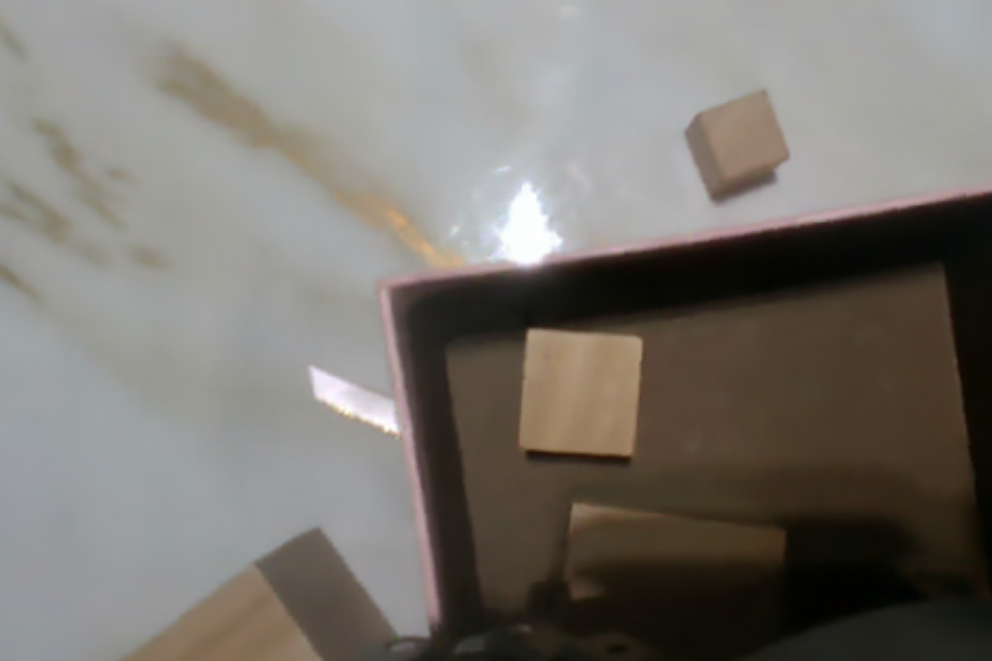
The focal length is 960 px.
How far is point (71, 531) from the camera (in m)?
0.272
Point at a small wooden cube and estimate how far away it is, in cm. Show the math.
Location: (582, 366)
Edges: (576, 452), (584, 334)
Size in the image = √((584 − 576)² + (452 − 334)²) = 118 px
Physical size ≈ 2.9 cm
Distance = focal length × physical size / size in the image = 960 × 2.9 / 118 = 23.6 cm
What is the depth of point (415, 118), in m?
0.275
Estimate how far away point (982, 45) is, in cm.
27.7
